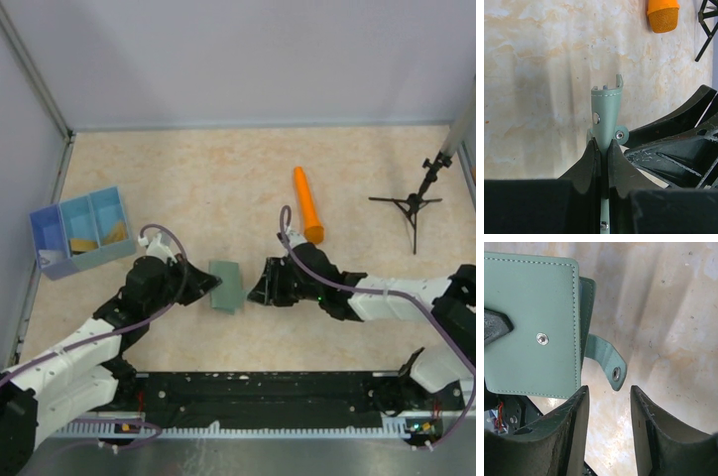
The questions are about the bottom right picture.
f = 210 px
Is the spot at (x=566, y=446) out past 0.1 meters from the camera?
No
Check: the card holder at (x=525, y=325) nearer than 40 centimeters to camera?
Yes
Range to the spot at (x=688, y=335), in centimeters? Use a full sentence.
The distance from the camera to the spot at (x=688, y=335) is 14.9 centimeters.
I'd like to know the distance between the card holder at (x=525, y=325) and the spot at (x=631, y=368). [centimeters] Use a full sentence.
Measured in 3D, the distance from the card holder at (x=525, y=325) to the spot at (x=631, y=368) is 9.7 centimeters.
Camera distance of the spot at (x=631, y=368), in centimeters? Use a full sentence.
In this image, the depth of the spot at (x=631, y=368) is roughly 19.1 centimeters.
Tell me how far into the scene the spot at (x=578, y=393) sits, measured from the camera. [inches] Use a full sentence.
Along the camera's viewing axis, the spot at (x=578, y=393) is 4.9 inches out.
